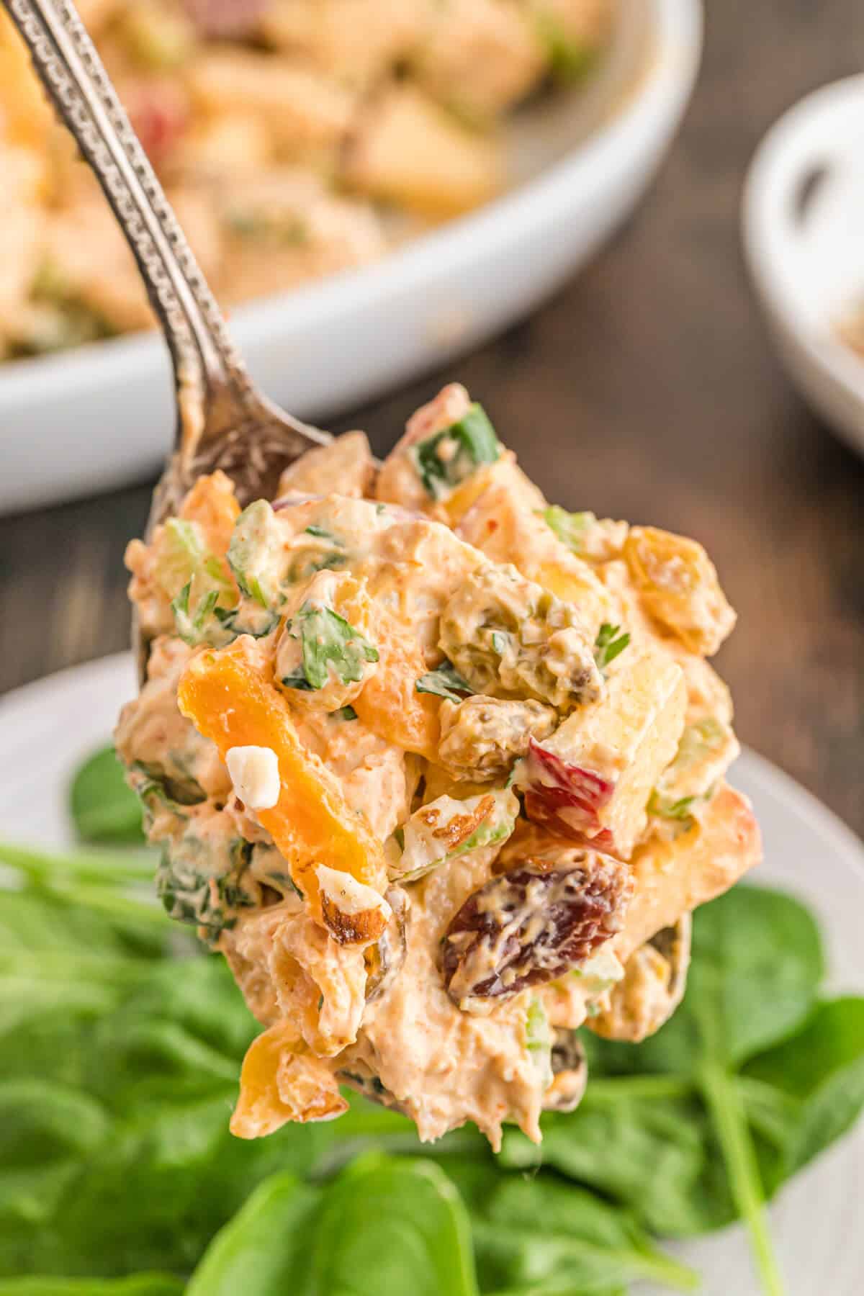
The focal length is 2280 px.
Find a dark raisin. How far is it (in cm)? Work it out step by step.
Location: (533, 926)
Edge pixels: (444, 978), (627, 868)
Size in pixels = √((627 - 444)² + (978 - 868)²) = 214 px
Physical size ≈ 1.7 cm
Distance = focal length × physical size / size in pixels = 2280 × 1.7 / 214 = 18.1 cm
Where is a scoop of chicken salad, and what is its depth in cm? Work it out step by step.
Location: (433, 774)
Edge pixels: (355, 432), (500, 1137)
Size in pixels = √((500 - 355)² + (1137 - 432)²) = 720 px
Physical size ≈ 5.8 cm
Distance = focal length × physical size / size in pixels = 2280 × 5.8 / 720 = 18.4 cm
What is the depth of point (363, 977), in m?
0.18
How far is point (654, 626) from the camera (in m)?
0.20
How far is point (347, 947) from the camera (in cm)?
17.4
